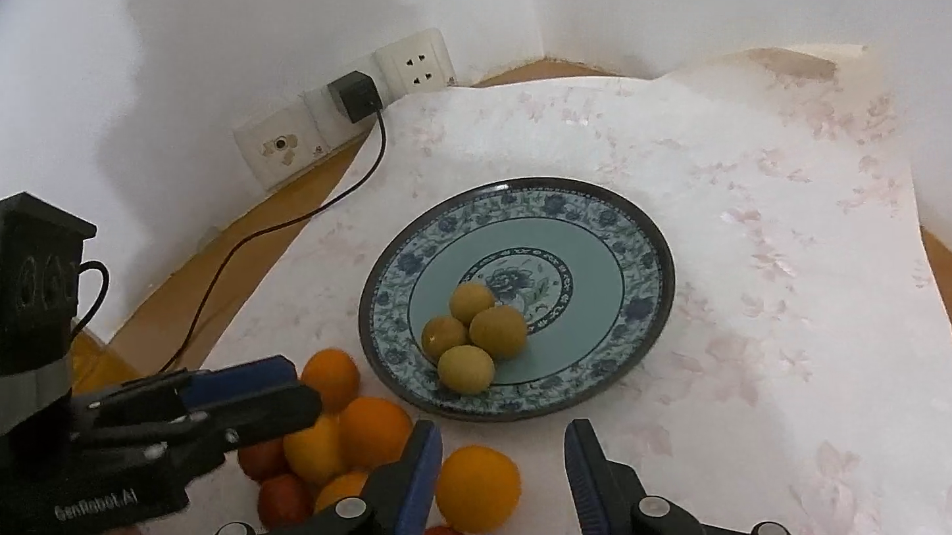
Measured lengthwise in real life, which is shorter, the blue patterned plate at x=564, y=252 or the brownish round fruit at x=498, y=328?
The brownish round fruit.

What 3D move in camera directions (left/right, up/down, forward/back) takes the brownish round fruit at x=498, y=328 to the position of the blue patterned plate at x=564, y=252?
Right 1.5 inches, up 1.8 inches, forward 2.0 inches.

